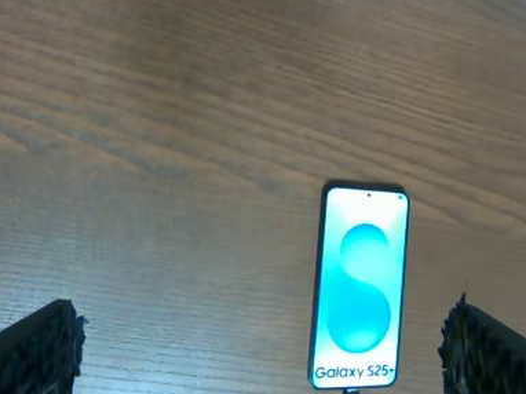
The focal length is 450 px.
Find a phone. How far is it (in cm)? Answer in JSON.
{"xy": [365, 208], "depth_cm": 35.5}
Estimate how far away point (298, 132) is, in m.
0.349
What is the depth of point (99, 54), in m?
0.307
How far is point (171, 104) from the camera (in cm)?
32.0
